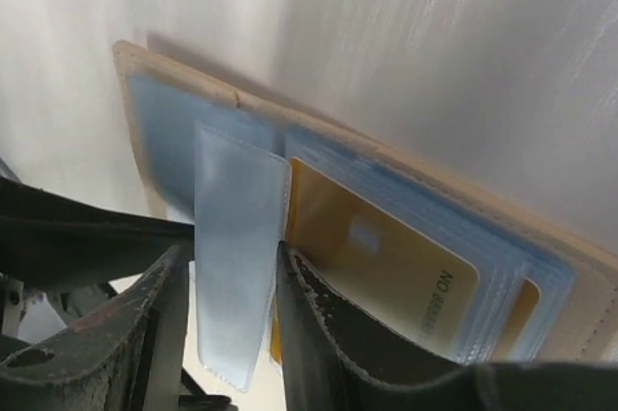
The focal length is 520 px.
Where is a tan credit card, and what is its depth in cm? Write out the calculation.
Location: (386, 268)
Opposite edges: (289, 209), (464, 317)
Size in pixels = √((464 - 289)² + (317 - 209)²) = 206 px
Physical size ≈ 5.2 cm
Depth = focal length · physical size / size in pixels = 520 · 5.2 / 206 = 13.1 cm
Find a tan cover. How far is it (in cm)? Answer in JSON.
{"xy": [609, 285], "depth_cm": 9.6}
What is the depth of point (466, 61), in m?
0.10
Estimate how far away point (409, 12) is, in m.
0.10
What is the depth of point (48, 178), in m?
0.33
